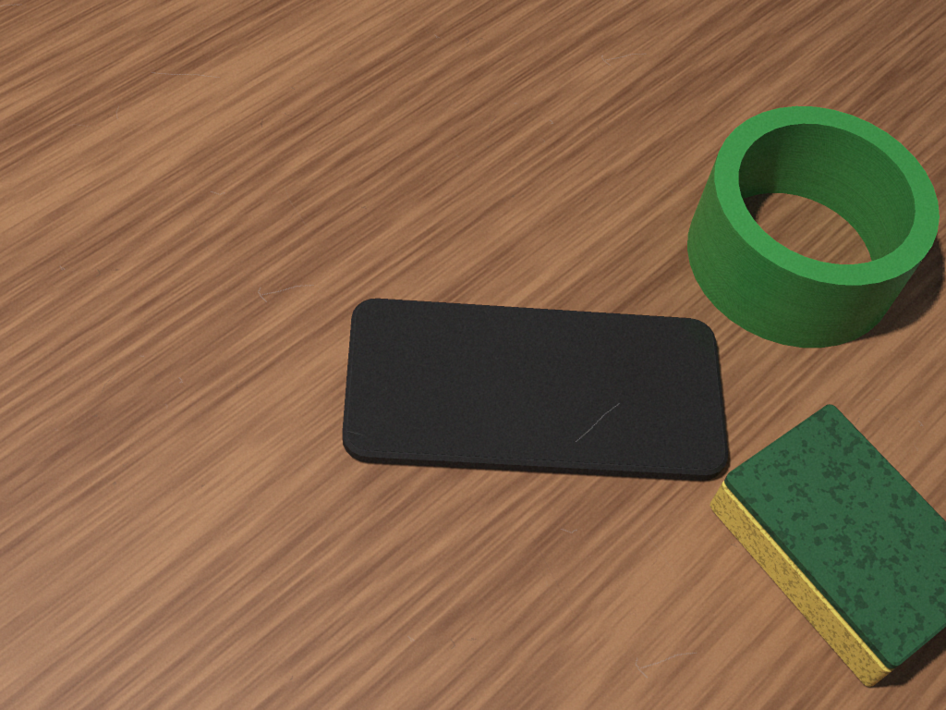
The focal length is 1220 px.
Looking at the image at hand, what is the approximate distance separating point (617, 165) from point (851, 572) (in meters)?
0.22

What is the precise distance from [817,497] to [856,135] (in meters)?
0.17

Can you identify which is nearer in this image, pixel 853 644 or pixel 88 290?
pixel 853 644

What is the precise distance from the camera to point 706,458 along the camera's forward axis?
0.49 metres

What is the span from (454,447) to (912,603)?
0.18 m

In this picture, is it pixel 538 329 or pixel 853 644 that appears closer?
pixel 853 644

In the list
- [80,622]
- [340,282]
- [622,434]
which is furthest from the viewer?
[340,282]

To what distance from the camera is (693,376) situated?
0.51 meters

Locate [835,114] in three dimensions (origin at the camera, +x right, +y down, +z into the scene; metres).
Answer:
(0.161, -0.107, 0.541)

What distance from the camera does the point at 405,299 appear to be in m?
0.52

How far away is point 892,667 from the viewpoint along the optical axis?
1.420ft

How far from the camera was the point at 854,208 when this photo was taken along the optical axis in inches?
22.19

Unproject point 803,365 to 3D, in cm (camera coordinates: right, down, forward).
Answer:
(14.3, 0.5, 52.7)

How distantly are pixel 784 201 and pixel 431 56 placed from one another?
0.18 m

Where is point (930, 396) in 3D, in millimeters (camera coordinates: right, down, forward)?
(197, 18, 525)

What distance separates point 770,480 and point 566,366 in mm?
95

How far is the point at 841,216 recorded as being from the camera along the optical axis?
22.56 inches

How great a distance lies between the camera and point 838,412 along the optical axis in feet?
1.58

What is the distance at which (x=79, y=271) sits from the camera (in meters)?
0.52

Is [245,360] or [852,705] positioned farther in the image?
[245,360]

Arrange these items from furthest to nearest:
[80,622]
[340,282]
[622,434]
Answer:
[340,282]
[622,434]
[80,622]

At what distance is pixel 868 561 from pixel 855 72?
0.937ft

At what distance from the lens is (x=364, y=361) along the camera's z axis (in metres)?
0.50
